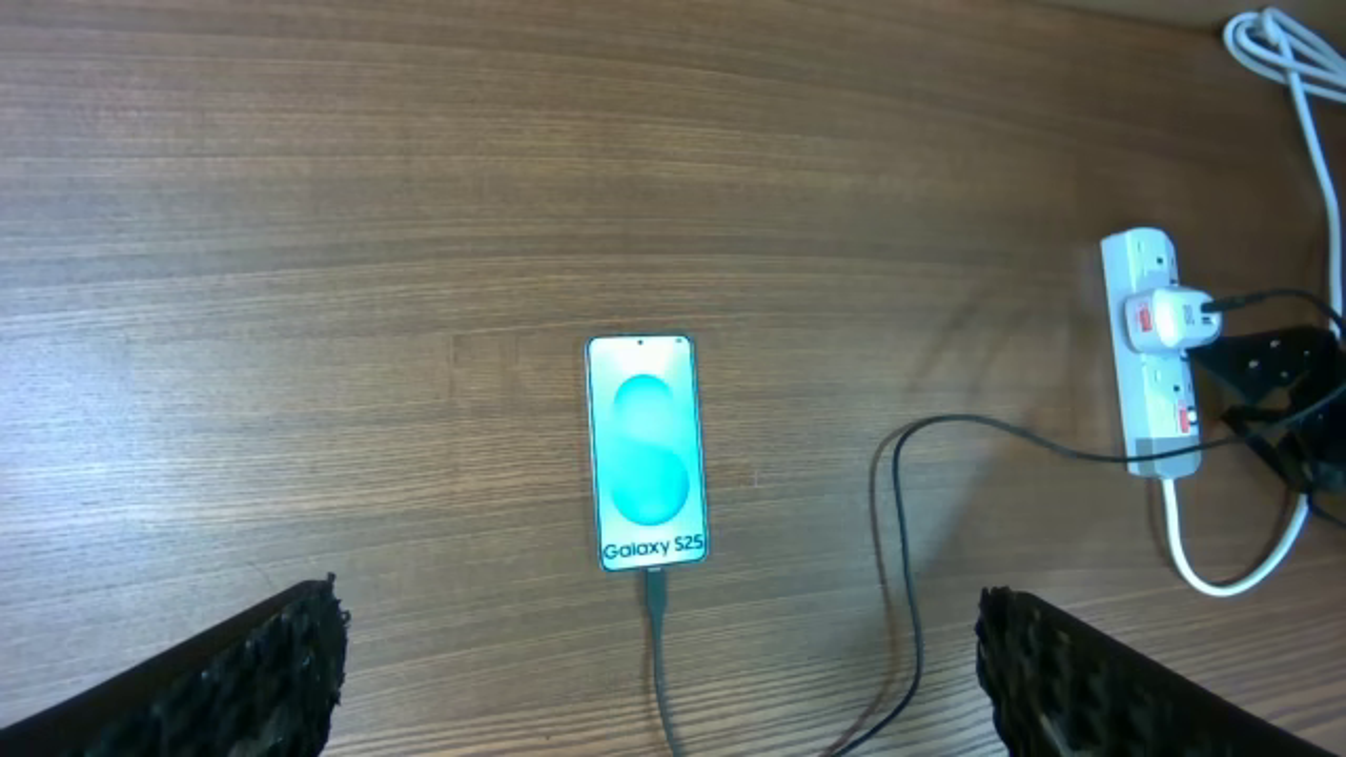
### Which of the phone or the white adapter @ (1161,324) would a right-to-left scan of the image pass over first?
the white adapter

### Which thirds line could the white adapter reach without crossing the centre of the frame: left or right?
right

